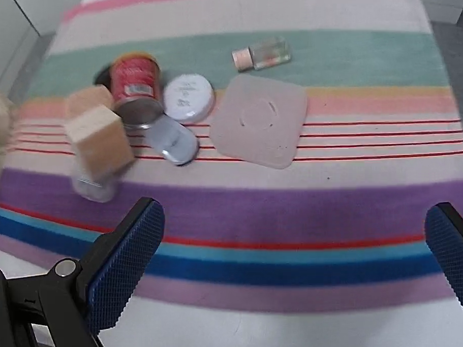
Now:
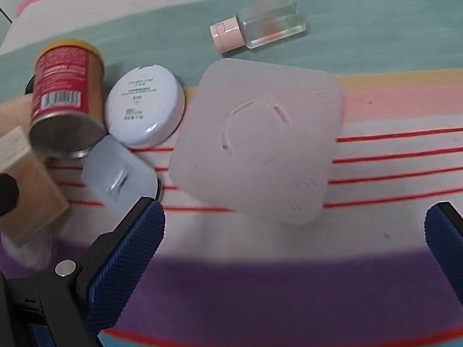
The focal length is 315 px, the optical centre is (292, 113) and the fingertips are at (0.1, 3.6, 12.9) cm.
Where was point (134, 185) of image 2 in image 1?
[182, 145]
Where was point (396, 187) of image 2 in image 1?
[336, 152]
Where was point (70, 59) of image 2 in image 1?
[142, 65]
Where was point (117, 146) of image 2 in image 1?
[172, 121]
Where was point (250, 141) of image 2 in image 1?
[256, 122]
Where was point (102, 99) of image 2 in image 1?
[160, 92]
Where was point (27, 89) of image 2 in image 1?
[96, 81]
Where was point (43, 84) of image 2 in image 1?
[125, 78]
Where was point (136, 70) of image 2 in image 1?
[184, 76]
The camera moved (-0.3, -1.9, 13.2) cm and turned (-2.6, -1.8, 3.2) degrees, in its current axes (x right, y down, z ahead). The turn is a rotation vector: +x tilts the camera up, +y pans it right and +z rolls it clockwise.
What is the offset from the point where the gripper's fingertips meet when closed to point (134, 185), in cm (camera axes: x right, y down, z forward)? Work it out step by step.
Match in image 1: (182, 145)
Lens distortion: too large to triangulate
Estimated depth ≈ 16.3 cm
Right of the camera ≈ -9.2 cm
Down from the camera ≈ 4.2 cm
From the fingertips = (right, down, depth) - fingertips = (-9.2, 4.2, 16.3) - (0.1, 3.6, 12.9) = (-9.3, 0.6, 3.4) cm
Between the fingers? no
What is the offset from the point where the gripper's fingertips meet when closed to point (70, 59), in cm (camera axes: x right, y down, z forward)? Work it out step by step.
Match in image 1: (142, 65)
Lens distortion: too large to triangulate
Estimated depth ≈ 16.6 cm
Right of the camera ≈ -14.5 cm
Down from the camera ≈ -3.5 cm
From the fingertips = (right, down, depth) - fingertips = (-14.5, -3.5, 16.6) - (0.1, 3.6, 12.9) = (-14.6, -7.1, 3.7) cm
Between the fingers? no
